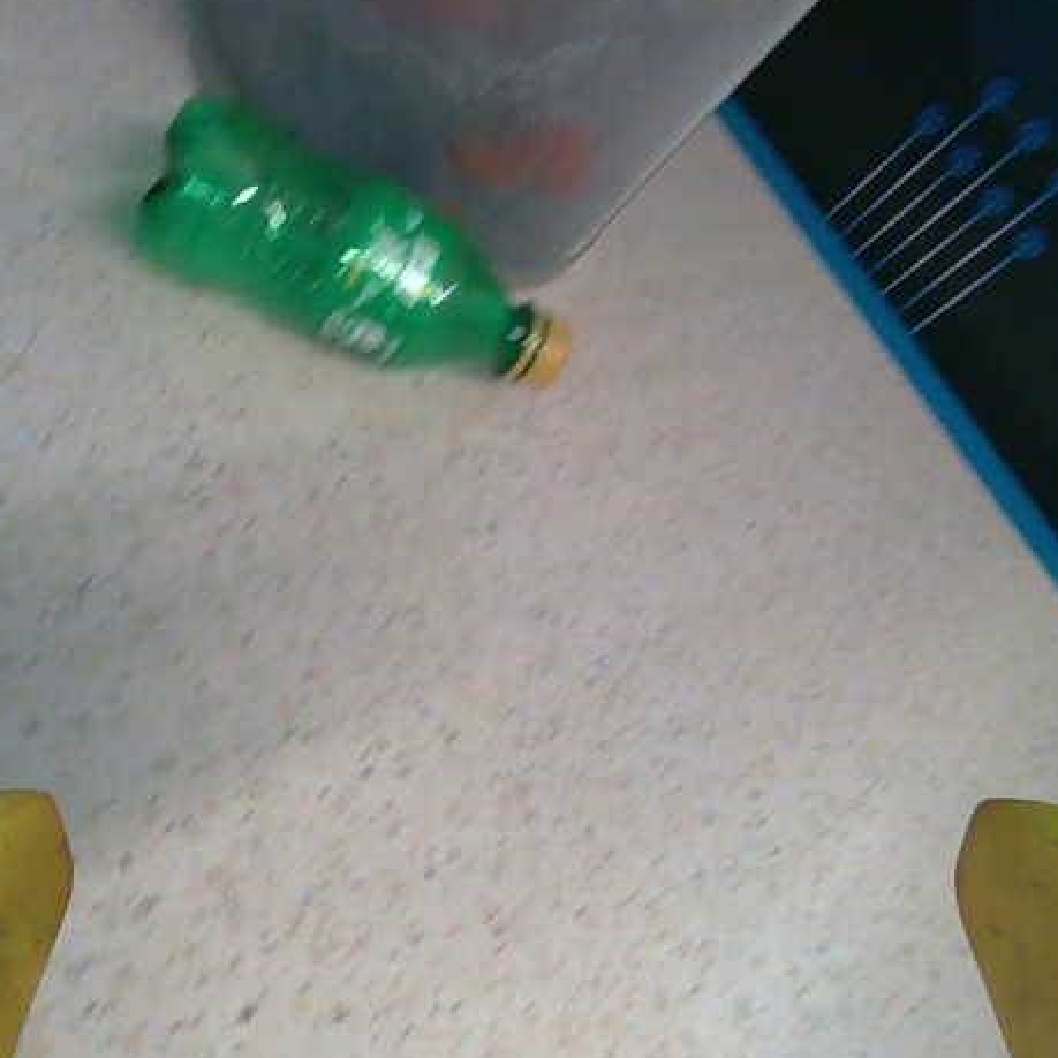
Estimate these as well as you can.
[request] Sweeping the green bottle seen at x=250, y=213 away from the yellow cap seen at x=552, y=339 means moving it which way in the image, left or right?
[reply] left
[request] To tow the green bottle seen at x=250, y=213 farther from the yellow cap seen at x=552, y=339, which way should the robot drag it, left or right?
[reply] left
